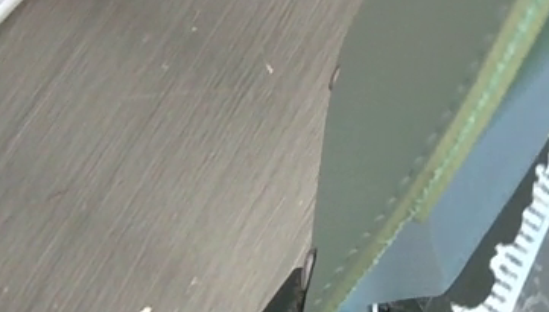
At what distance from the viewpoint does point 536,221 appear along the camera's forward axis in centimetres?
50.1

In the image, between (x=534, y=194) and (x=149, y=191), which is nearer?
(x=149, y=191)

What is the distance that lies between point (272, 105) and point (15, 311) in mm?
213

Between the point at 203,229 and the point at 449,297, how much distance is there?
187 millimetres

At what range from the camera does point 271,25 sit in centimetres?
48.7

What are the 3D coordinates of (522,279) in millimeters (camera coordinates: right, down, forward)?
(194, 96, 489)

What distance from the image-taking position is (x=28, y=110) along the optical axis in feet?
1.441

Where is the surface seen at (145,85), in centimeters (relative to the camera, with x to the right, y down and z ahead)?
(-8.5, -4.6, 45.8)

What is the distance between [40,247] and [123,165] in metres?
0.072

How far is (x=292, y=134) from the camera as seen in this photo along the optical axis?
474 mm

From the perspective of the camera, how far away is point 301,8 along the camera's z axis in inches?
19.51

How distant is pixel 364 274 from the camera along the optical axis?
0.091 metres

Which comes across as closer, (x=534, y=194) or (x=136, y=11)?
(x=136, y=11)

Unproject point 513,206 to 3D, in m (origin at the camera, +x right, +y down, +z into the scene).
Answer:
(0.189, 0.039, 0.499)

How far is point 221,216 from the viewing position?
0.451 m

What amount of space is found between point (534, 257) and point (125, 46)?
34.1 cm

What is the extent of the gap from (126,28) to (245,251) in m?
0.170

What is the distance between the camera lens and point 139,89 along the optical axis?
0.457 metres

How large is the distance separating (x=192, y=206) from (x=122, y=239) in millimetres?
50

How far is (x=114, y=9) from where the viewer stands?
0.465m
